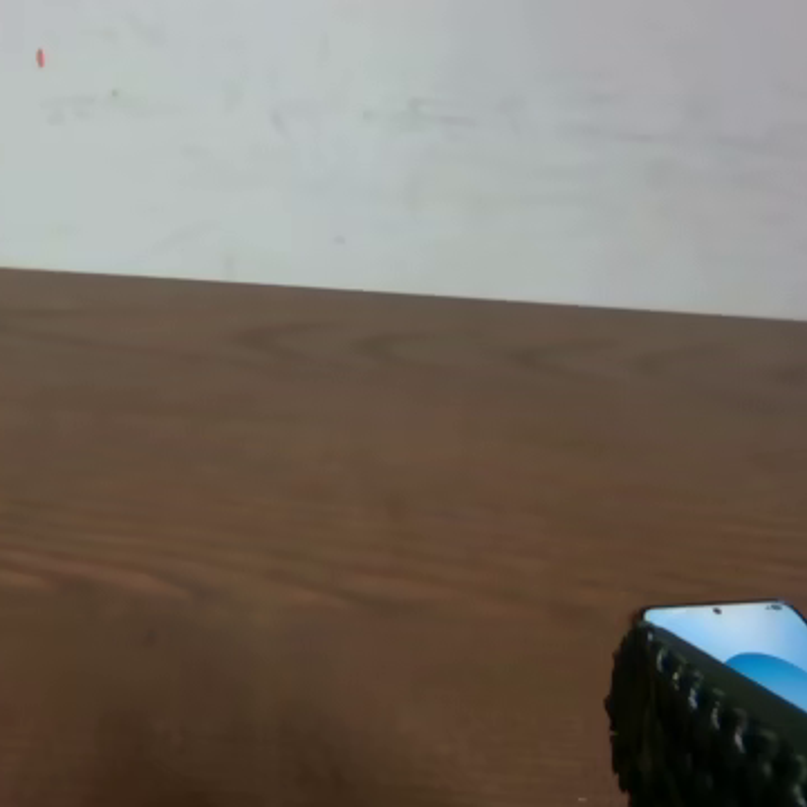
Q: lateral offset of the phone at (x=756, y=637) from the end effector's fingertips. Answer: Right: 195 millimeters.
Along the line the hand is pointing, how far ahead of the fingertips does the phone at (x=756, y=637) lie? Answer: 161 millimeters.
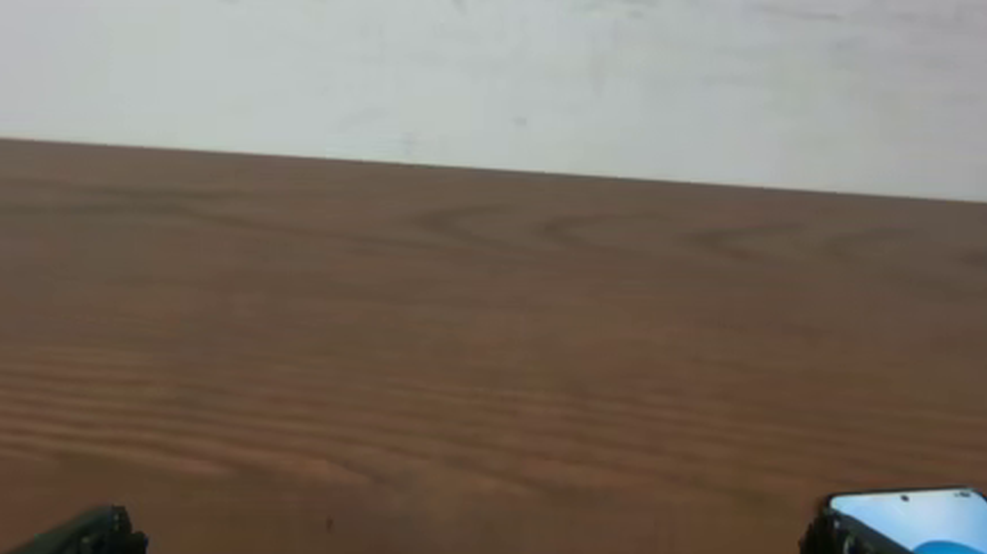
Q: lateral offset of the phone at (x=944, y=525) from the end effector's fingertips. Answer: Right: 195 millimeters.
Along the line the hand is pointing, how far ahead of the fingertips does the phone at (x=944, y=525) lie? Answer: 161 millimeters.
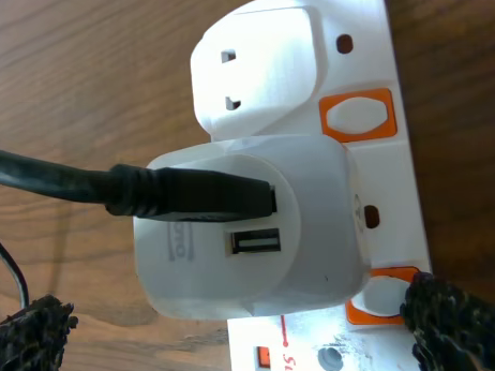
Q: lateral offset of the white adapter at (x=275, y=265) from the end effector's fingertips. Answer: Right: 13 millimeters.
Along the line the hand is pointing, how far ahead of the fingertips does the narrow white plastic power strip at (x=295, y=64) lie? Answer: 46 millimeters.
